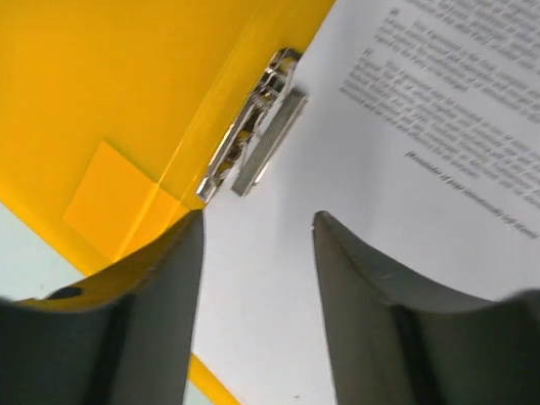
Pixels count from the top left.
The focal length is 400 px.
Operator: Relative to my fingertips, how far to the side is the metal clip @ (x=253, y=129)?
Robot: 4 millimeters left.
